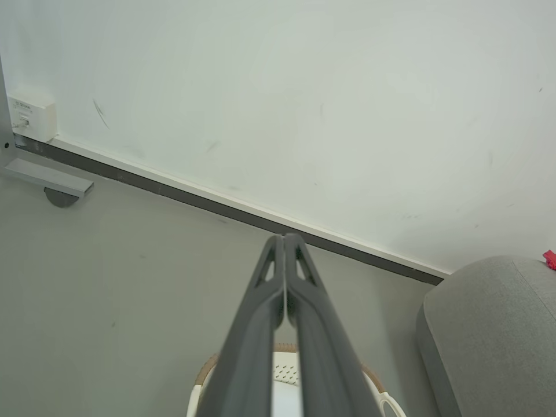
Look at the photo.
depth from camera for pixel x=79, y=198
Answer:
Approximately 641 millimeters
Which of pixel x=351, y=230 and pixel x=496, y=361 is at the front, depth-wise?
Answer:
Pixel x=496, y=361
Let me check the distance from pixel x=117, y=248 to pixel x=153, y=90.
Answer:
Approximately 356 millimeters
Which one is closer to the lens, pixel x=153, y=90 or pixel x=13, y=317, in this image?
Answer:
Pixel x=13, y=317
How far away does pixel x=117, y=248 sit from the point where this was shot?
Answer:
Approximately 609 millimeters
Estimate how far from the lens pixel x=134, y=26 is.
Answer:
Approximately 558 millimeters
